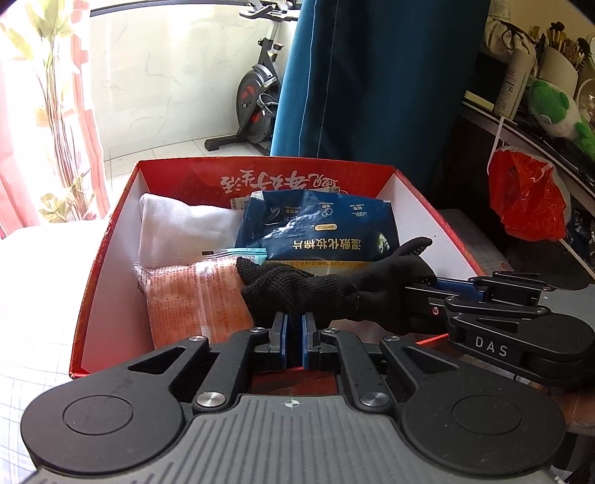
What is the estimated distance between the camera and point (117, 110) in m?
1.344

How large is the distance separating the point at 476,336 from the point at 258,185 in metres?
0.256

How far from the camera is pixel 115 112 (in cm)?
134.5

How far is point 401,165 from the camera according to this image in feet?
1.453

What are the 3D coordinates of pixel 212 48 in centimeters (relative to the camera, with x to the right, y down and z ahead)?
(-52.4, -132.7, 140.8)

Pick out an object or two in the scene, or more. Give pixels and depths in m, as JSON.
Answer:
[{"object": "red box", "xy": [111, 267], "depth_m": 0.170}, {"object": "black glove", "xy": [334, 290], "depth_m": 0.171}]

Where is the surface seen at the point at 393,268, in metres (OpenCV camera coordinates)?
(0.075, 0.012, 0.199)

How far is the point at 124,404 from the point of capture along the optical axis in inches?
2.00

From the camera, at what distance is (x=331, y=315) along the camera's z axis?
0.552 feet

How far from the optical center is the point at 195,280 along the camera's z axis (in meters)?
0.190

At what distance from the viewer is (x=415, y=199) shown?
0.956ft

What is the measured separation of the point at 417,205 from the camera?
28.8 cm

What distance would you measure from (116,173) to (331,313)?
1.719m

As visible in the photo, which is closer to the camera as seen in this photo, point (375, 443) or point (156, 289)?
point (375, 443)

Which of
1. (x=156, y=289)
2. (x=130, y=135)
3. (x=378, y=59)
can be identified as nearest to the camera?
(x=156, y=289)

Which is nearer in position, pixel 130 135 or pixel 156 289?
pixel 156 289

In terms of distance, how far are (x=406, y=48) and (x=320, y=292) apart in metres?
0.363

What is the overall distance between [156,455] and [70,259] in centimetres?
39.0
